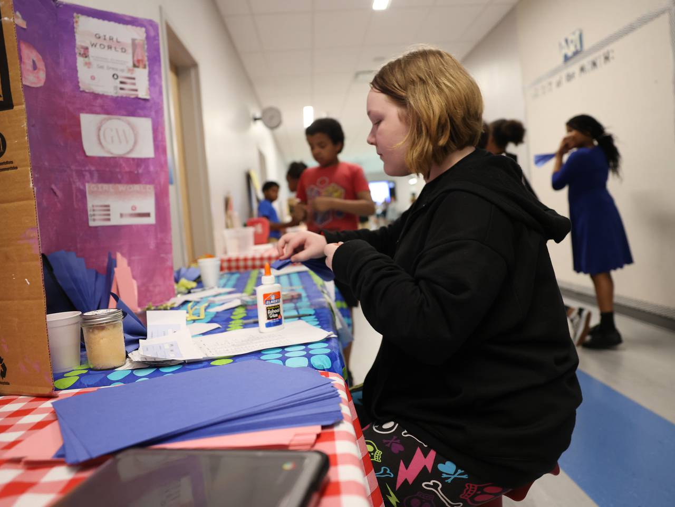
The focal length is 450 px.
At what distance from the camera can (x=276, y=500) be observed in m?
0.39

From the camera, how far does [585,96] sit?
12.1 ft

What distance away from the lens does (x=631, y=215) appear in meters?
3.28

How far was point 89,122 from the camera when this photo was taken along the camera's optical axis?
4.13 ft

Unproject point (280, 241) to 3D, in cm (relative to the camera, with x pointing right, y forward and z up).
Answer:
(-15, 117, 3)

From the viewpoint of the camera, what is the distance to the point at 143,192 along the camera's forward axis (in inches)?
55.0

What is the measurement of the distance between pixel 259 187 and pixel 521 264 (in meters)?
6.03

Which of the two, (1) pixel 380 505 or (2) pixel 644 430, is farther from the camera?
(2) pixel 644 430

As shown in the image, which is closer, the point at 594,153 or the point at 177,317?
the point at 177,317

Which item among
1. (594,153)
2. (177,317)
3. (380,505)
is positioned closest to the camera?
(380,505)

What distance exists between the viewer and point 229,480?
430 mm

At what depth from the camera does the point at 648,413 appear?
190 cm

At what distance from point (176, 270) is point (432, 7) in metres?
3.65

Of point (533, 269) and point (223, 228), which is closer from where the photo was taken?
point (533, 269)

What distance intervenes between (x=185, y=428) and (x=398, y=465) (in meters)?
0.40

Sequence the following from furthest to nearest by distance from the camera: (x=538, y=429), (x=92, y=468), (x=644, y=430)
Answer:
(x=644, y=430)
(x=538, y=429)
(x=92, y=468)

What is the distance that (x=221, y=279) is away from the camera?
1995mm

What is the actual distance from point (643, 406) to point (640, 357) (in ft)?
2.31

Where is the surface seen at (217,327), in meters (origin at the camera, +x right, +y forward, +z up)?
(-0.29, 1.11, -0.18)

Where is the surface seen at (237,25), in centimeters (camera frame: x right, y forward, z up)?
(-99, 454, 226)

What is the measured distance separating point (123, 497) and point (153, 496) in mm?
27

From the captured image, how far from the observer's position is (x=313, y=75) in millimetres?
6306

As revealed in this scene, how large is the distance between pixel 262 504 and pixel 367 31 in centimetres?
513
